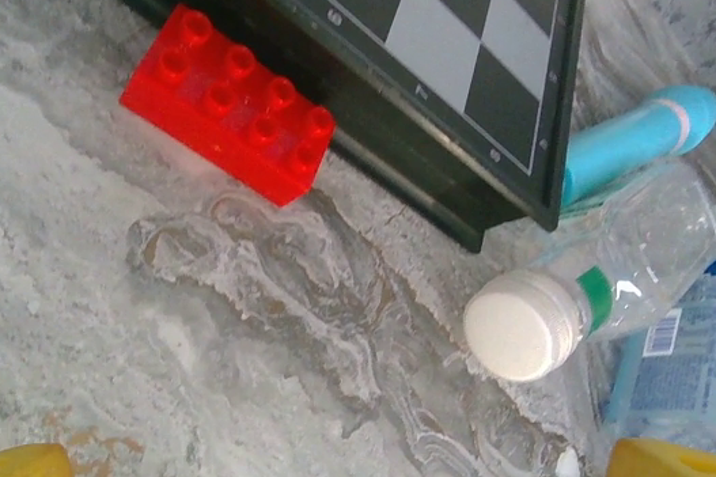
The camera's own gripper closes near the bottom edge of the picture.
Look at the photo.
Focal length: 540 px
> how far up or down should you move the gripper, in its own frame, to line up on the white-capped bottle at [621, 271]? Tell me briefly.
The gripper should go 22 millimeters down.
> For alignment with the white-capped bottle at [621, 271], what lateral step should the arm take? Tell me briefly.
Best guess: 117 millimeters to the right.
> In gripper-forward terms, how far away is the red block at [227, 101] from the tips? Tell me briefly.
Around 99 millimeters to go.
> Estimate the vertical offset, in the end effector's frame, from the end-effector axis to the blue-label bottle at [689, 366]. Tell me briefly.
Move the gripper 81 millimeters down.
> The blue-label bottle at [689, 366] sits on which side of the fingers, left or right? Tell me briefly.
From what I can see, right.
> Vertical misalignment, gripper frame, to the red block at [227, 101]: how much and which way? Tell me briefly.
You need 49 millimeters up.
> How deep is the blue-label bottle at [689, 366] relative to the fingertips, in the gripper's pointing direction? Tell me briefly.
146 millimeters along the approach axis.
